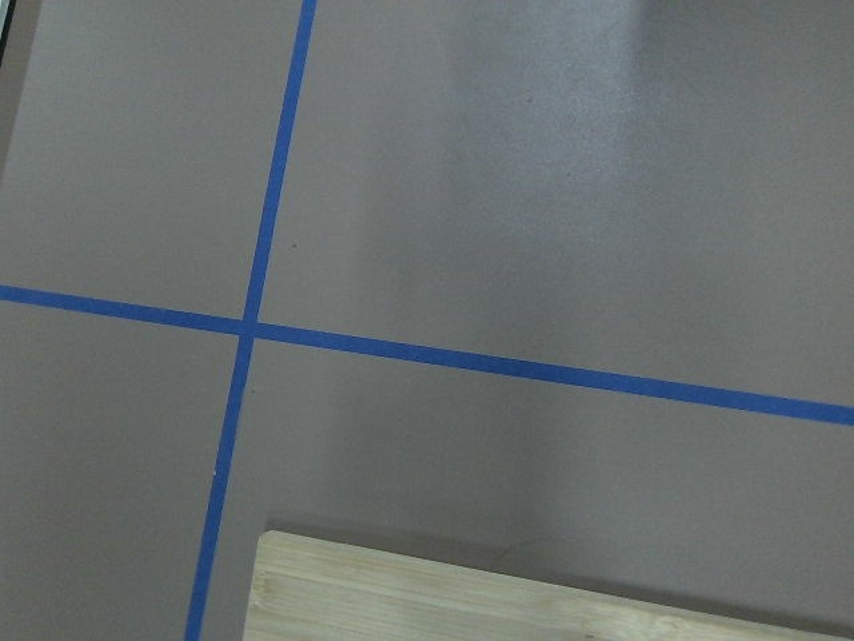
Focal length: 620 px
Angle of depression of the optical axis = 79°
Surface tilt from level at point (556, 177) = 0°
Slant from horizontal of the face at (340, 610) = 2°
